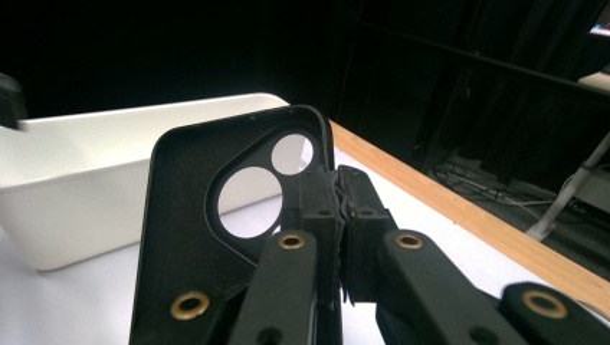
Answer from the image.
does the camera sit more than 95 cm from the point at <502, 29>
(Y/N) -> Y
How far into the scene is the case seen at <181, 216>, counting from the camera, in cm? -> Estimated at 12.6 cm.
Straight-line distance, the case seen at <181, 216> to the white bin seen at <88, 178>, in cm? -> My estimate is 14.9 cm.
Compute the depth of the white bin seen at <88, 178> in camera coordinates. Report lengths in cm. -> The white bin seen at <88, 178> sits about 22.8 cm away.
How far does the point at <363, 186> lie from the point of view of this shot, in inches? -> 3.8 in or so.
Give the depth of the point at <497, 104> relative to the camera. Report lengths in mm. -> That's 1830 mm.
